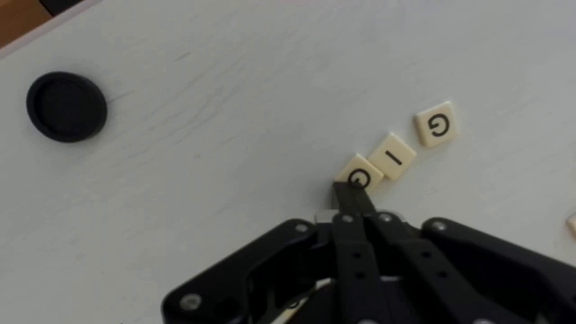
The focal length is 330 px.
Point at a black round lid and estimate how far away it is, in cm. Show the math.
Location: (66, 107)
Endpoints: (66, 72), (66, 142)
Size in the image = 142 − 72 = 70 px
Actual size ≈ 3.1 cm
Distance = focal length × actual size ÷ size in the image = 330 × 3.1 ÷ 70 = 14.6 cm
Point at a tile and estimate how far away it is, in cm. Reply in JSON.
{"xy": [358, 175], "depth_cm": 17.1}
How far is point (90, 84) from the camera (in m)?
0.148
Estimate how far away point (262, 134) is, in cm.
16.3
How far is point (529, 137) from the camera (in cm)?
17.6
